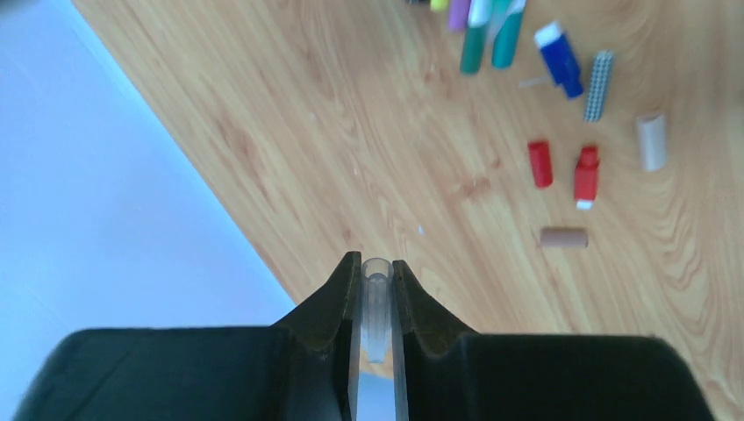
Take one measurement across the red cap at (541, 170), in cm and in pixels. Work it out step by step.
Physical span ≈ 3.2 cm
Opposite edges: (537, 140), (544, 187)
Span in pixels = √((544 - 537)² + (187 - 140)²) = 48 px
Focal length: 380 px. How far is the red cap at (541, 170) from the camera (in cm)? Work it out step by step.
Distance = focal length × physical span / span in pixels = 380 × 3.2 / 48 = 25.3 cm
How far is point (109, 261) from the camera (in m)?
0.50
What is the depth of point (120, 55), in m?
0.48
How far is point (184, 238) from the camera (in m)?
0.57
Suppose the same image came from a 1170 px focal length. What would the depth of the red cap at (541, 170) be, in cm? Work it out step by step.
Distance = focal length × physical span / span in pixels = 1170 × 3.2 / 48 = 78.0 cm
